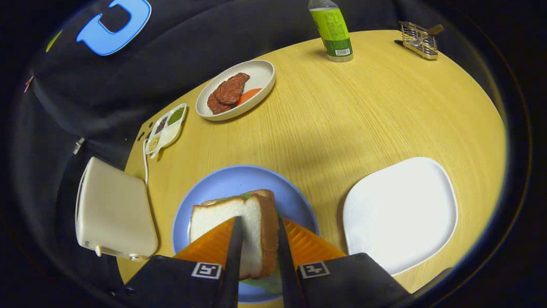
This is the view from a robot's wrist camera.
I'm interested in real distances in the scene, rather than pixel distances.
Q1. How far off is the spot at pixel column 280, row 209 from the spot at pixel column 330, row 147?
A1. 4.3 inches

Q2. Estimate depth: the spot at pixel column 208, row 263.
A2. 2.6 inches

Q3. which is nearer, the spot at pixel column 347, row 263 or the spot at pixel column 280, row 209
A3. the spot at pixel column 347, row 263

